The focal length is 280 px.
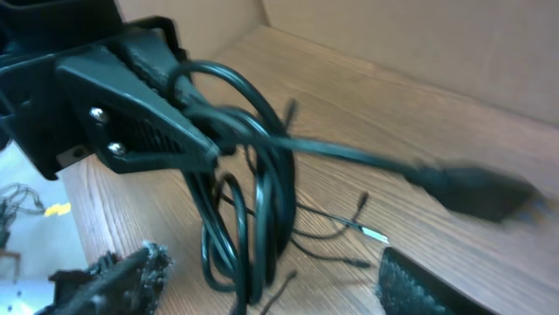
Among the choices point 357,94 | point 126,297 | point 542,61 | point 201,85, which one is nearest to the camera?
point 126,297

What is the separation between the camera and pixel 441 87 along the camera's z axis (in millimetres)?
605

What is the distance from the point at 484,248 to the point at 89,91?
19.89 inches

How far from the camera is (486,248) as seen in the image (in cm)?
40.8

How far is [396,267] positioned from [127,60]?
14.4cm

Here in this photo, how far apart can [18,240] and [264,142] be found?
2.573 metres

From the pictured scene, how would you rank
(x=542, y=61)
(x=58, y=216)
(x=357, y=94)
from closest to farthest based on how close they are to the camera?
(x=542, y=61)
(x=357, y=94)
(x=58, y=216)

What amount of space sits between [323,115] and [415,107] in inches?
7.66

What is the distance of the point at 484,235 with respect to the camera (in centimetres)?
41.8

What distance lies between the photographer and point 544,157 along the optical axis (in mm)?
461

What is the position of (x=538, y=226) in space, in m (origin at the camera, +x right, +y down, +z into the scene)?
(0.378, 0.101, 0.407)

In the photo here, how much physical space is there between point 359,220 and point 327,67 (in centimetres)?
44.0

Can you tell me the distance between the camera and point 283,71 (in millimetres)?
804

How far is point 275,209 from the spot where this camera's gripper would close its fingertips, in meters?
0.030

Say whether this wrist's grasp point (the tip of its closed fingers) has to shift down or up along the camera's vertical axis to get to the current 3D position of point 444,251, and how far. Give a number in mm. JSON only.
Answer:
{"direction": "down", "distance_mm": 108}

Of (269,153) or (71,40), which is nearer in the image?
(269,153)

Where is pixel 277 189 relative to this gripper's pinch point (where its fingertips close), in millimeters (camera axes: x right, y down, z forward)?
(0, -21, 24)

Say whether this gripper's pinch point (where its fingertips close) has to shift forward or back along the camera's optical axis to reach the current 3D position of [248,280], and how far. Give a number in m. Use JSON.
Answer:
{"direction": "forward", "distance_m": 0.041}

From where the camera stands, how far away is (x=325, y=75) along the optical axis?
741mm

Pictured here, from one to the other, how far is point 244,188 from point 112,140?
0.469m

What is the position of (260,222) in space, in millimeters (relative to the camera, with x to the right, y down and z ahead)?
(-7, 29, 123)

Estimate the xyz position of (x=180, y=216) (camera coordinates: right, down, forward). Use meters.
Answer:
(-0.206, 0.129, 0.603)

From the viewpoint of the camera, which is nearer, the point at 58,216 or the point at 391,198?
the point at 391,198

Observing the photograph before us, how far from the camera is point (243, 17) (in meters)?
0.976

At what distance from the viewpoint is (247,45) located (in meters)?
0.947

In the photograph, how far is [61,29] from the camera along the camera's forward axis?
0.132 m
